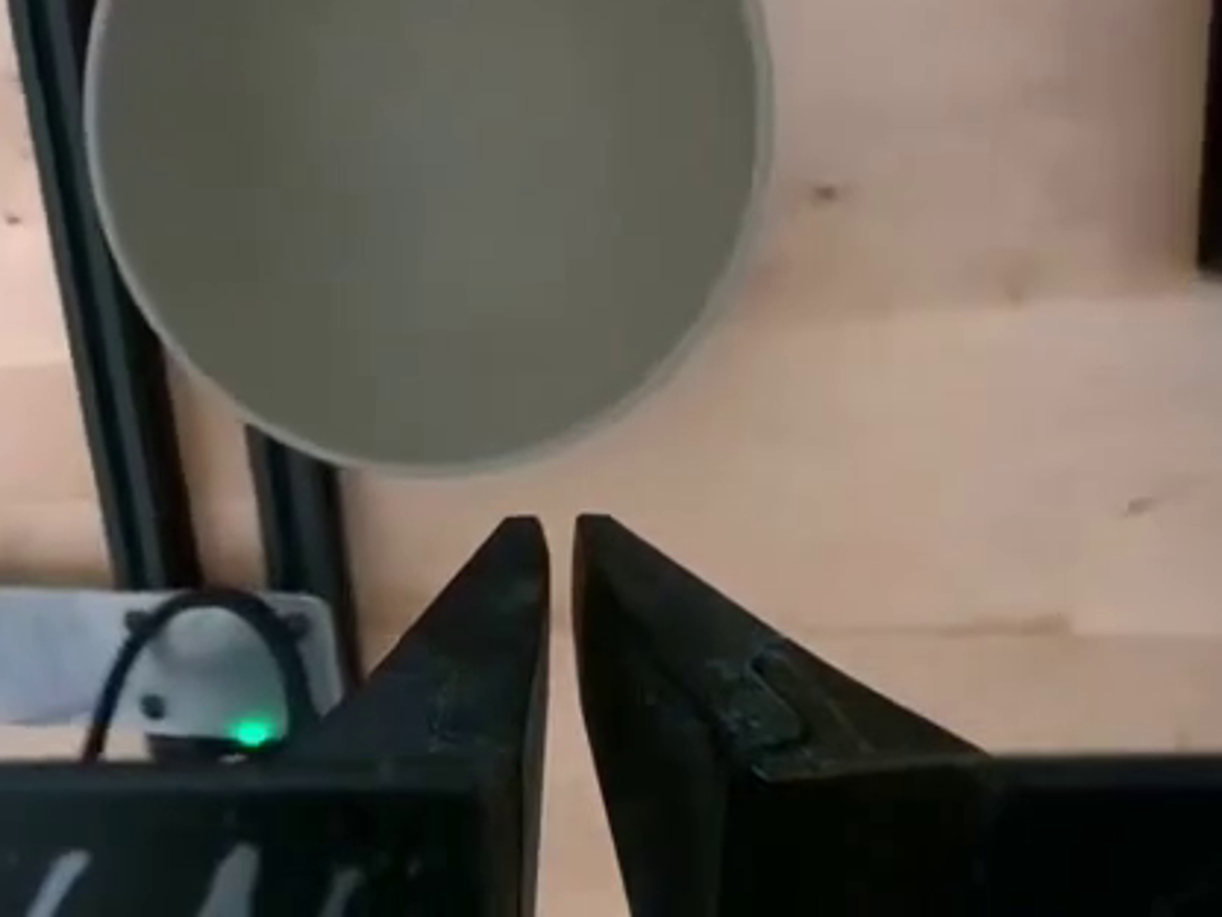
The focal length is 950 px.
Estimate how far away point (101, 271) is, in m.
0.274
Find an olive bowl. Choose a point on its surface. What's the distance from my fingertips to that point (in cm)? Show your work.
Where the fingertips would meet: pixel (565, 564), depth ≈ 11.0 cm
Olive bowl: pixel (427, 154), depth ≈ 25.5 cm
Forward = object depth − fingertip depth = 25.5 − 11.0 = 14.5 cm
Right of the fingertips ≈ -2.4 cm
Down from the fingertips ≈ -8.4 cm
Straight-line distance = √(forward² + right² + down²) = √(14.5² + (-2.4)² + (-8.4)²) = 16.9 cm
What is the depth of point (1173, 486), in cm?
24.5
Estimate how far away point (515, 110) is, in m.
0.251
